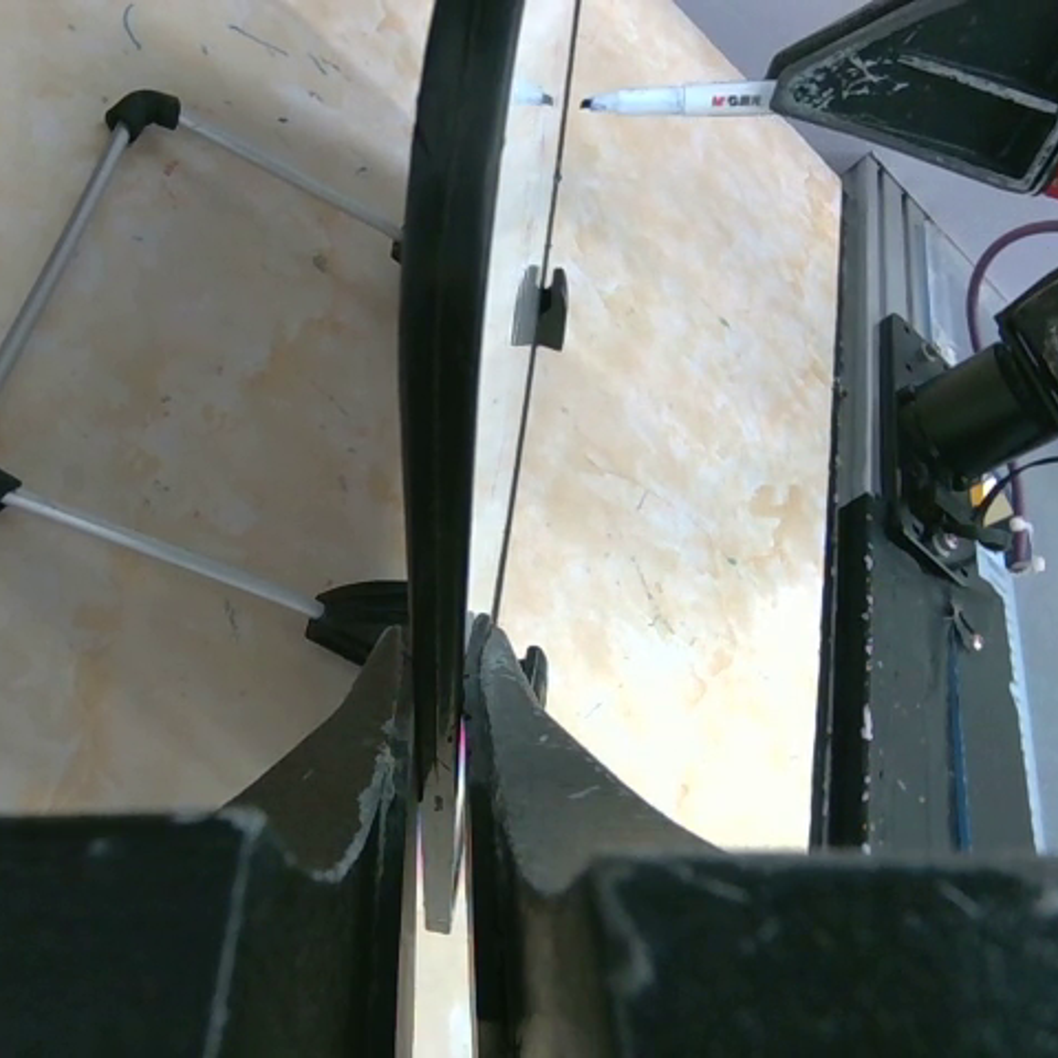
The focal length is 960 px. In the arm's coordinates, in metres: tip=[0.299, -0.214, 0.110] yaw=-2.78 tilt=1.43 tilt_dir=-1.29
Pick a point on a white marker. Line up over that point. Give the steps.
White marker: at (726, 98)
Where the gripper would land: (219, 801)
Offset right in the image ≈ 0.100 m
Offset up in the image ≈ 0.208 m
Image right, in the arm's axes = (cos(yaw), sin(yaw)) = (cos(-2.78), sin(-2.78)) = (-0.935, -0.354)
Image up, in the arm's axes = (-sin(yaw), cos(yaw)) = (0.354, -0.935)
Move = offset right × image right + offset up × image up = 0.100 × (-0.935, -0.354) + 0.208 × (0.354, -0.935) = (-0.020, -0.230) m
Goal = tip + move = (0.299, -0.214) + (-0.020, -0.230) = (0.279, -0.444) m
Distance to move = √((-0.020)² + (-0.230)²) = 0.231 m
Already lined up (within 0.02 m)? 0.231 ≥ 0.02, so no
